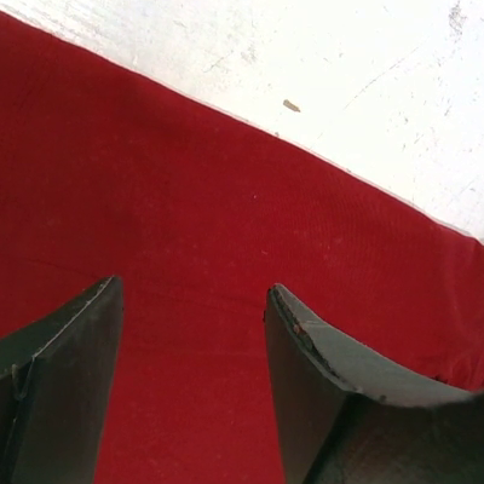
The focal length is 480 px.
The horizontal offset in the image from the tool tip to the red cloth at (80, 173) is 5.3 cm to the left.
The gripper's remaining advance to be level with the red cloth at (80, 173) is 7.4 cm.
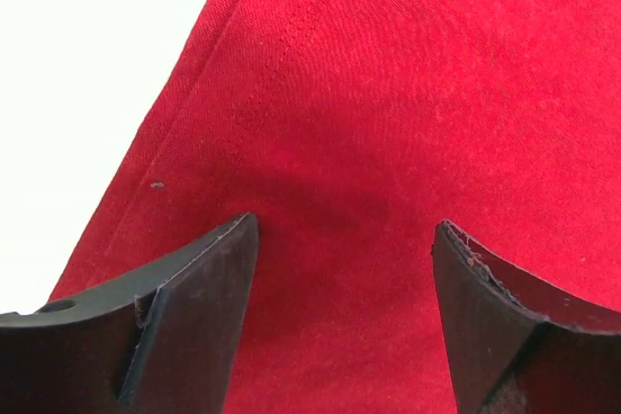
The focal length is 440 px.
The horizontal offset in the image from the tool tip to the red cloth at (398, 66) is 1.9 cm to the right.
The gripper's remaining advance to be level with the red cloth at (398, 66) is 5.2 cm.
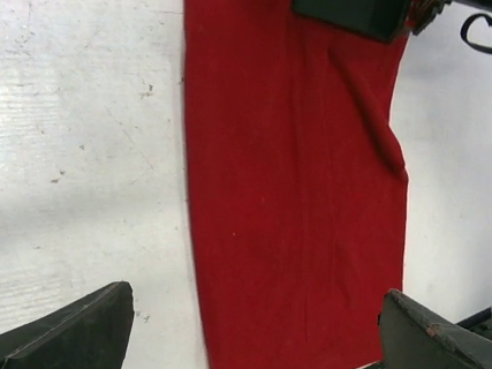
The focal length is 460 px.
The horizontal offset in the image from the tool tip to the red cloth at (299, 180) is 2.6 cm to the right.
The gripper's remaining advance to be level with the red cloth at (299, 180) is 19.4 cm.
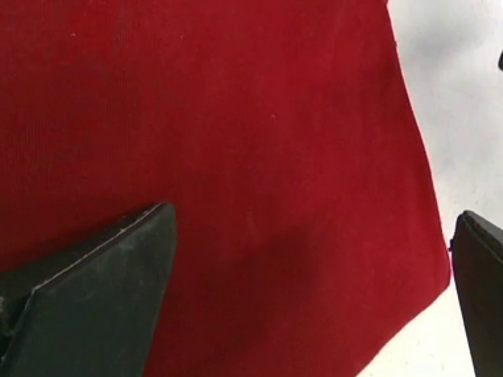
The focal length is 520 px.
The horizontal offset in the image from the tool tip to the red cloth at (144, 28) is 5.8 cm to the left.
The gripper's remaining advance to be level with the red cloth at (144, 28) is 6.1 cm.
